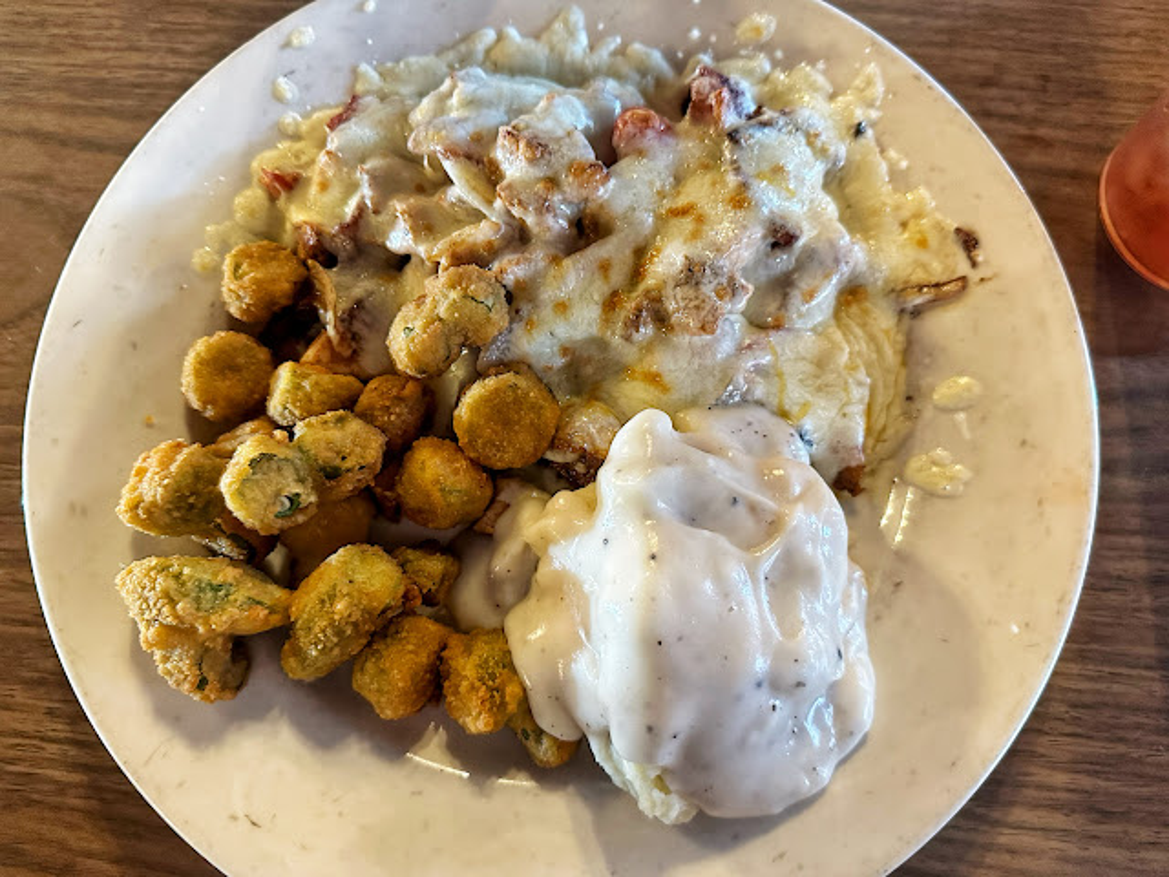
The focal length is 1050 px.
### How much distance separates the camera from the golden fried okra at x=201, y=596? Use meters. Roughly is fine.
~0.26 m

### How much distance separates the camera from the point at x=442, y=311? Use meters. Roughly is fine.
~0.27 m

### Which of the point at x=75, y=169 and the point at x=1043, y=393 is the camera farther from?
the point at x=75, y=169

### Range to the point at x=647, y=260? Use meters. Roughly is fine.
~0.28 m

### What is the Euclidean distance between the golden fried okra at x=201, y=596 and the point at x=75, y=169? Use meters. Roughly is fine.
~0.17 m

